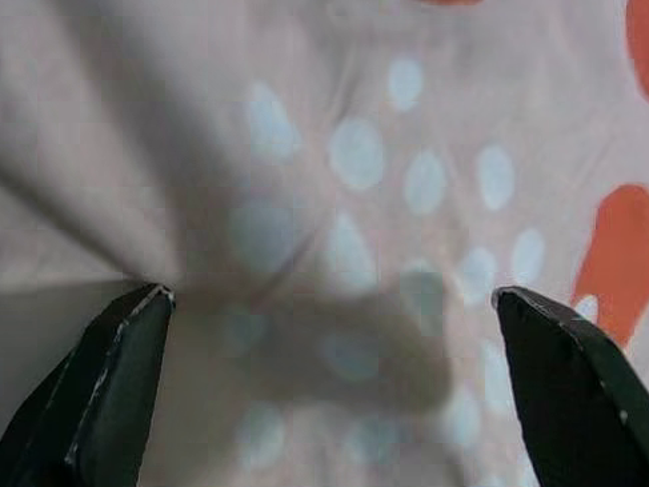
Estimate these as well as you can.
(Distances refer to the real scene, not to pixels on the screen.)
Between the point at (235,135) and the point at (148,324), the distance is 3.4 centimeters.
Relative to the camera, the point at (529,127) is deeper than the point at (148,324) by 4.7 centimeters.
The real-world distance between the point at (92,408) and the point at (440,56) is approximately 9.5 centimeters.
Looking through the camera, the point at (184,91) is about 8.5 centimeters away.
